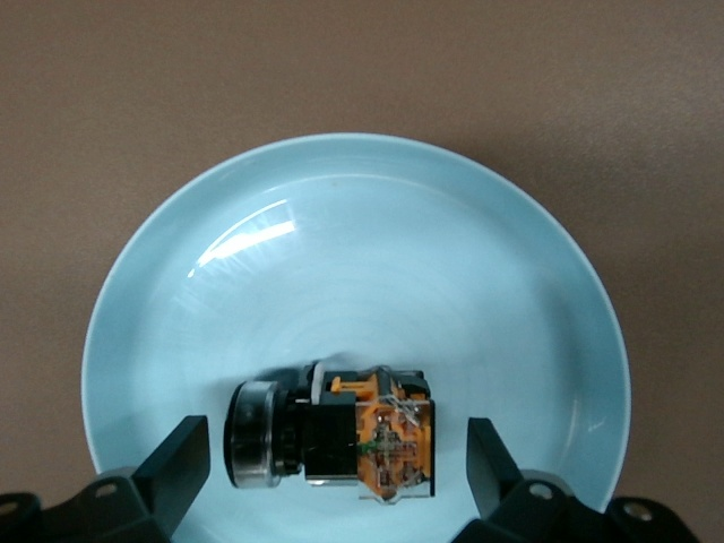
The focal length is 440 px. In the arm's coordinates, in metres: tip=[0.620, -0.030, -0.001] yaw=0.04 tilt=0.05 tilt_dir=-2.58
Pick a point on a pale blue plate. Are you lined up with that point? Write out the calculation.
Pale blue plate: pixel (339, 215)
Where the gripper would land: (338, 442)
Gap right in the picture ≈ 0.003 m
Gap up in the picture ≈ 0.084 m
Picture right, in the arm's axes = (cos(yaw), sin(yaw)) = (cos(0.04), sin(0.04)) = (0.999, 0.040)
Picture up, in the arm's axes = (-sin(yaw), cos(yaw)) = (-0.040, 0.999)
Move = gap right · picture right + gap up · picture up = 0.003 · (0.999, 0.040) + 0.084 · (-0.040, 0.999) = (0.000, 0.084) m
New position = tip + move = (0.620, -0.030) + (0.000, 0.084) = (0.620, 0.054) m
Length of the move = √(0.000² + 0.084²) = 0.084 m
Lined up (within 0.02 m)? 0.084 ≥ 0.02, so no
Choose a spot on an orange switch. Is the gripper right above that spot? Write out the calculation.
Orange switch: pixel (334, 436)
Where the gripper would land: (338, 442)
Gap right in the picture ≈ 0.002 m
Gap up in the picture ≈ 0.016 m
Picture right, in the arm's axes = (cos(yaw), sin(yaw)) = (cos(0.04), sin(0.04)) = (0.999, 0.040)
Picture up, in the arm's axes = (-sin(yaw), cos(yaw)) = (-0.040, 0.999)
Move = gap right · picture right + gap up · picture up = 0.002 · (0.999, 0.040) + 0.016 · (-0.040, 0.999) = (0.001, 0.016) m
New position = tip + move = (0.620, -0.030) + (0.001, 0.016) = (0.621, -0.014) m
Length of the move = √(0.001² + 0.016²) = 0.016 m
Lined up (within 0.02 m)? 0.016 < 0.02, so yes
